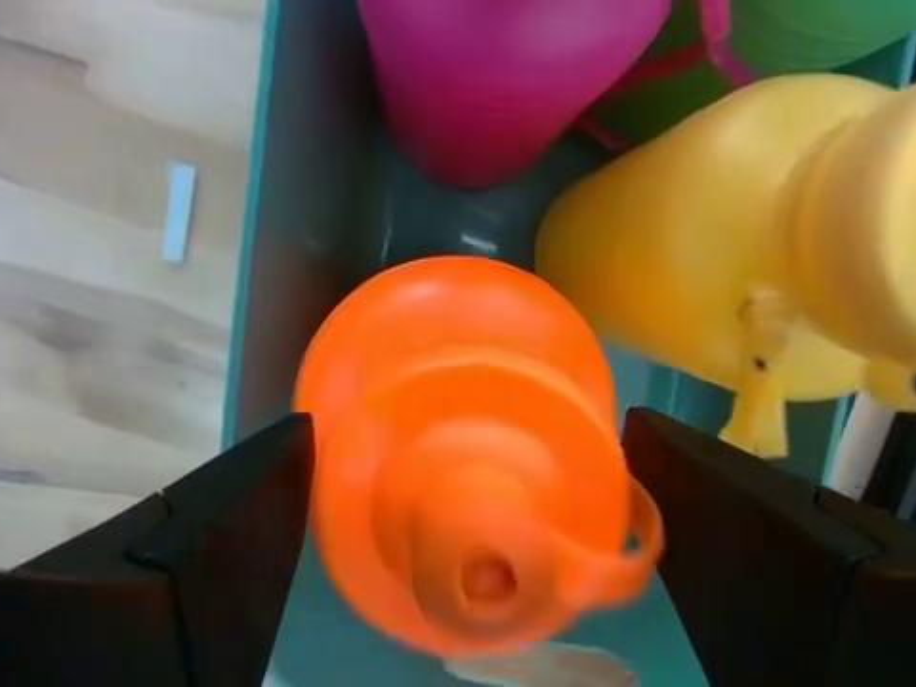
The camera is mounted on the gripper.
Prompt: Is the orange bottle at column 455, row 430 left or right of the gripper, and by how much?
Response: 0.006 metres to the left.

Prompt: Side offset from my fingertips to the yellow bottle at column 771, row 210?
Response: 0.055 metres to the right.

Prompt: Needed: the hand-frame displacement taking the fingertips to the magenta bottle at column 506, row 69.
Response: 0.006 metres to the right, 0.063 metres up and 0.046 metres forward.

